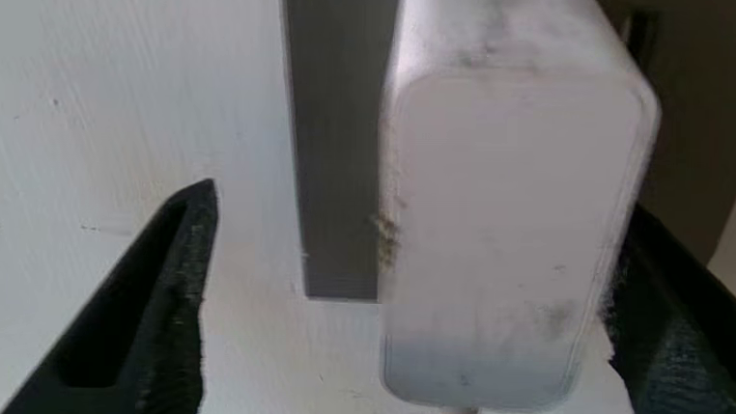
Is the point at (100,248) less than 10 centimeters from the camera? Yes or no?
no
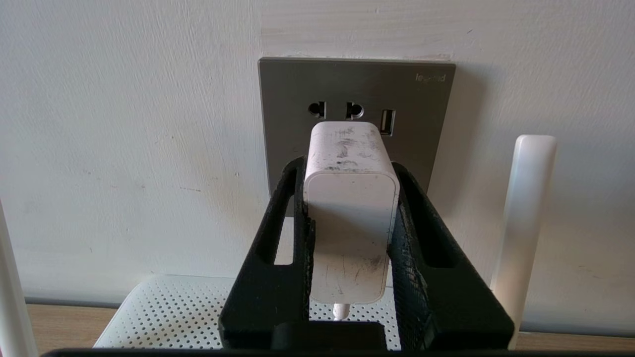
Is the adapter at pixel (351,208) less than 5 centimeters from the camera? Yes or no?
no
